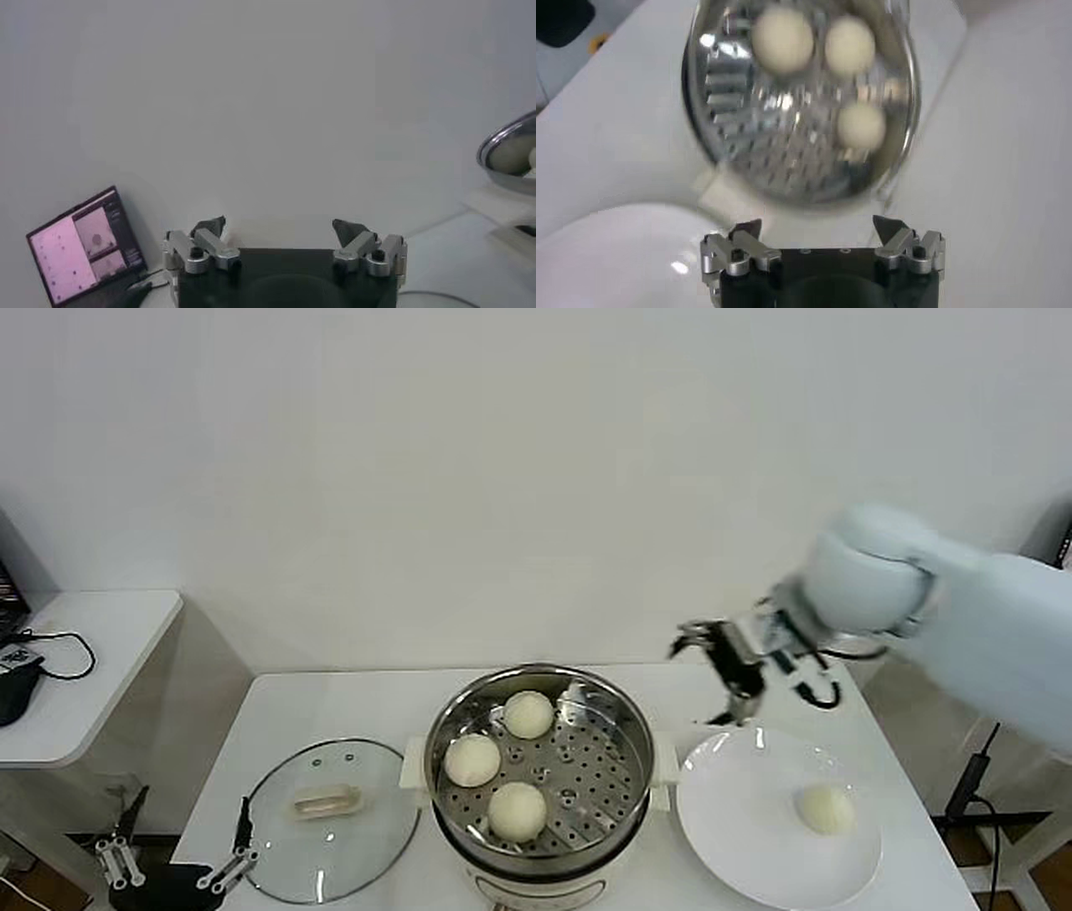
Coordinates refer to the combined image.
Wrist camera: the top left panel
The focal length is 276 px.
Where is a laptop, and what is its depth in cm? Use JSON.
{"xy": [80, 247], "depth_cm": 80.2}
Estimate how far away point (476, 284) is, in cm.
45.4
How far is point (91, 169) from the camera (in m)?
0.801
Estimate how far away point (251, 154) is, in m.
0.711
